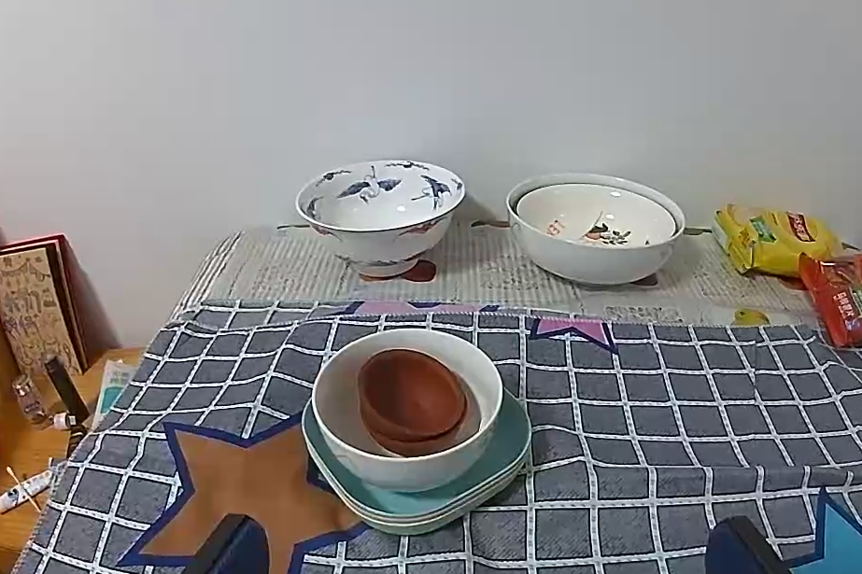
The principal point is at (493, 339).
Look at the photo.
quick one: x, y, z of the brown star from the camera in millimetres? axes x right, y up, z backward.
(-181, -78, -371)
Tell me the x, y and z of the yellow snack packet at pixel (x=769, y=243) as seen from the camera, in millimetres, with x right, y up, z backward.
(330, 142, -605)
